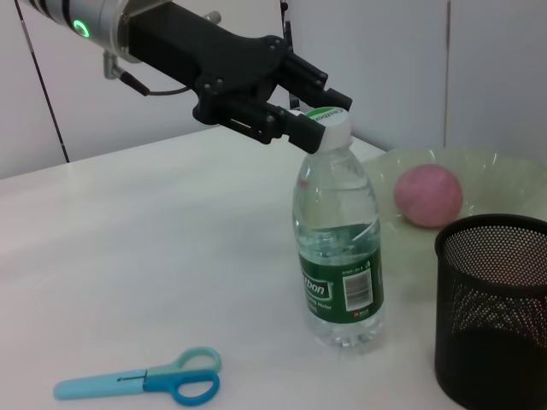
**Question:** The bottle less wide than 10cm? True or false?
**Answer:** true

